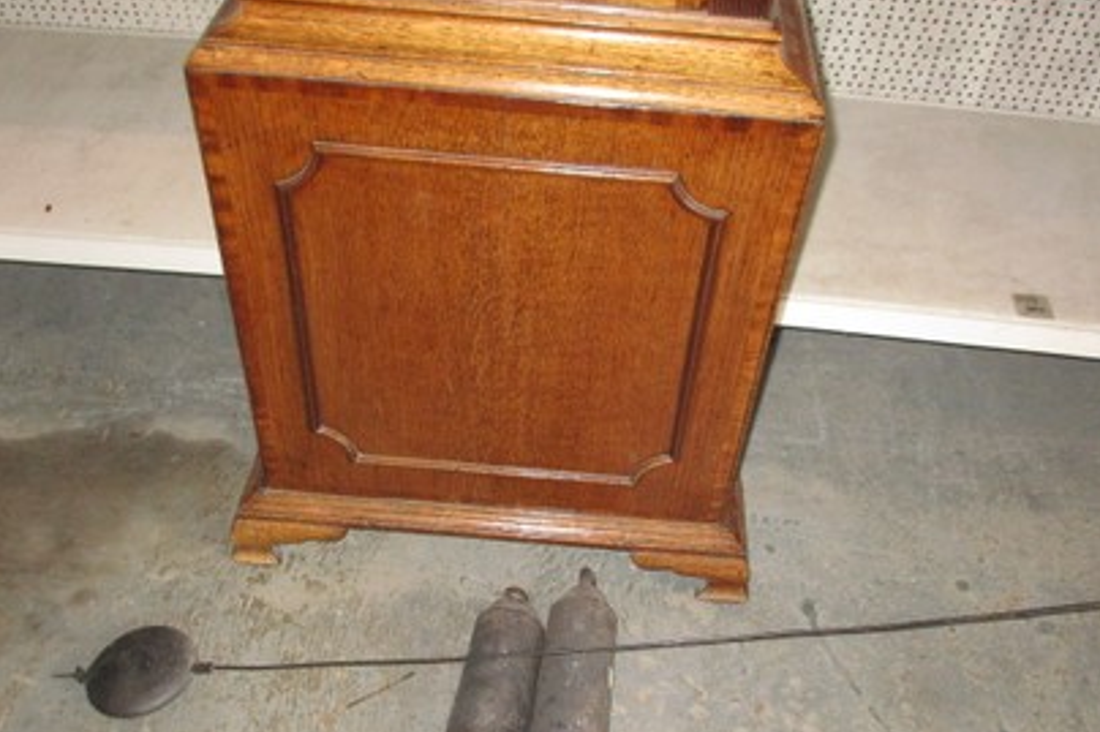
The overall length of the clock plinth base works out to 0.50 m.
The overall length of the wooden moulding seen at x=510, y=50 works out to 0.44 m.
For the clock plinth base versus the wooden moulding seen at x=510, y=50, the deeper object is the clock plinth base.
The distance of the wooden moulding seen at x=510, y=50 from the lead cylinder weight seen at x=570, y=717 is about 0.58 m.
